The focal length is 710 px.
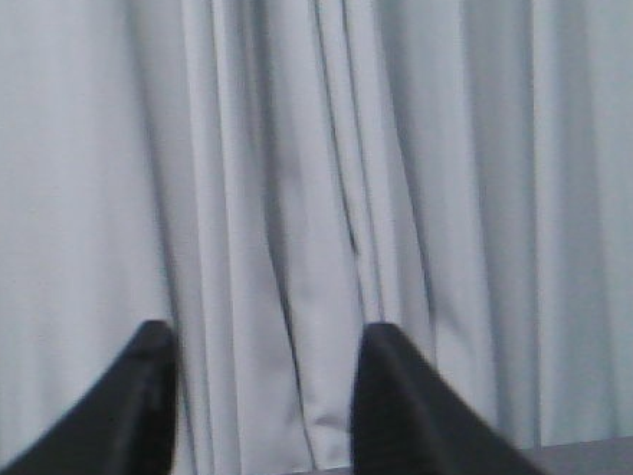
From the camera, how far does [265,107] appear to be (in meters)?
0.73

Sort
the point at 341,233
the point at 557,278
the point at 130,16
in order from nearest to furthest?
the point at 130,16
the point at 341,233
the point at 557,278

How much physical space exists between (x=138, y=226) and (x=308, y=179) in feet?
0.58

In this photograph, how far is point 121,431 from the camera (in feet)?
0.30

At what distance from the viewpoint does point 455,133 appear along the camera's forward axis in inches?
29.73

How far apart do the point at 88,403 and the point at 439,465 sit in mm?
42

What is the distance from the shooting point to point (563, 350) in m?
0.82

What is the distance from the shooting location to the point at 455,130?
29.70 inches

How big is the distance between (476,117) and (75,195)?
1.385 ft

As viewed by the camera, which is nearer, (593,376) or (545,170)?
(545,170)

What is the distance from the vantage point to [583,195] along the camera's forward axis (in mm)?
810

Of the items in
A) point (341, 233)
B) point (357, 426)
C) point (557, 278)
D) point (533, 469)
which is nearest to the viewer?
point (533, 469)

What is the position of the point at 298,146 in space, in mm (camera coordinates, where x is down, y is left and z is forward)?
(-94, 18, 725)

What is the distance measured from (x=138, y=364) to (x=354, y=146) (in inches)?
25.04

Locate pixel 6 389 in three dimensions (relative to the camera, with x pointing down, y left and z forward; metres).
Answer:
(0.152, 0.312, 0.718)

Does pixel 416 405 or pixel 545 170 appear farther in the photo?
pixel 545 170

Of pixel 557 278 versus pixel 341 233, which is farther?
pixel 557 278

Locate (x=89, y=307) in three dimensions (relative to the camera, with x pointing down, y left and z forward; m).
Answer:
(0.068, 0.222, 0.693)

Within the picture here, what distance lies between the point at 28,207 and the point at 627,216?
0.66 metres

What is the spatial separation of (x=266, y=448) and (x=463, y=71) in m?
0.44

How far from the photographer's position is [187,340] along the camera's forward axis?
0.74 m

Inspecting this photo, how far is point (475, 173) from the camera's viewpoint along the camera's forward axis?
761 mm

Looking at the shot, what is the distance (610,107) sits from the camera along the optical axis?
0.81 metres
